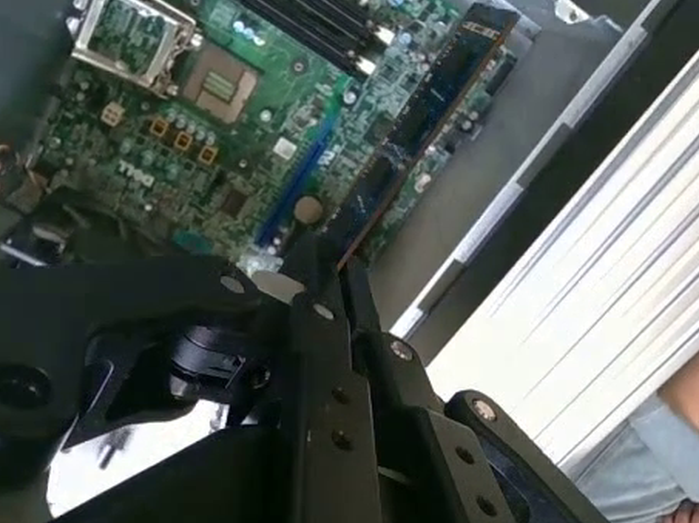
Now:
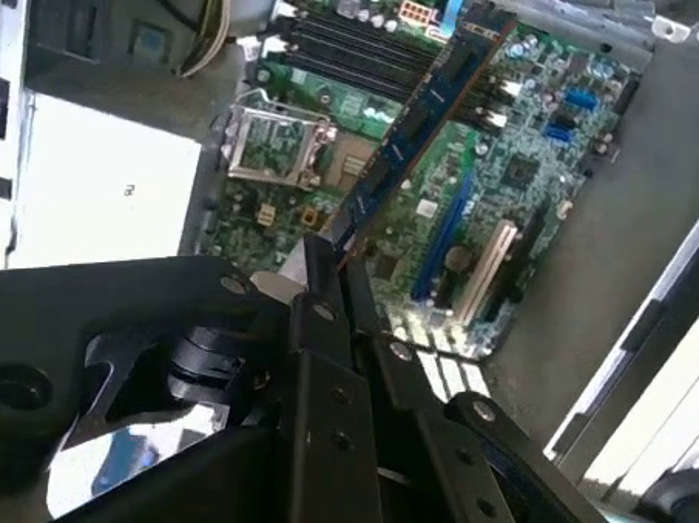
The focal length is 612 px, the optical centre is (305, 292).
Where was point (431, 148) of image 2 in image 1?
[299, 85]
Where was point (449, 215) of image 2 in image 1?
[305, 160]
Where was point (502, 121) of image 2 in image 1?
[370, 69]
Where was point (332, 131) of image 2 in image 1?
[197, 39]
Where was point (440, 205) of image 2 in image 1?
[299, 149]
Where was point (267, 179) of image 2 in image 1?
[118, 73]
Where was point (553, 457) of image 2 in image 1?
hidden
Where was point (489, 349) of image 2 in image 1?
hidden
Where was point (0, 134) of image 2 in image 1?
out of view
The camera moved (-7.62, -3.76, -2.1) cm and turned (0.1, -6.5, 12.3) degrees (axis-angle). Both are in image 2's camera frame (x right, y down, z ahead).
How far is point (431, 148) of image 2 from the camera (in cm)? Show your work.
Same point in image 1: (299, 85)
Lens distortion: small
Corrected for the turn = (299, 85) rotated by (-0.1, 6.5, -12.3) degrees = (324, 85)
Parallax in x = 324 - 431 = -107 px
Pixels from centre = 324 - 305 = 19 px
Depth = (focal length · move right - pixels from centre · move ahead) / parallax = (612 · (-7.62) - 19 · (-2.1)) / (-107) = (-4663.44 - (-39.9)) / (-107) = -4623.54 / (-107) = 43.2 cm
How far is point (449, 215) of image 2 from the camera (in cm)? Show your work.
Same point in image 1: (305, 160)
Lens distortion: small
Corrected for the turn = (305, 160) rotated by (-0.1, 6.5, -12.3) degrees = (346, 156)
Parallax in x = 346 - 449 = -103 px
Pixels from centre = 346 - 305 = 41 px
Depth = (focal length · move right - pixels from centre · move ahead) / parallax = (612 · (-7.62) - 41 · (-2.1)) / (-103) = (-4663.44 - (-86.1)) / (-103) = -4577.34 / (-103) = 44.4 cm
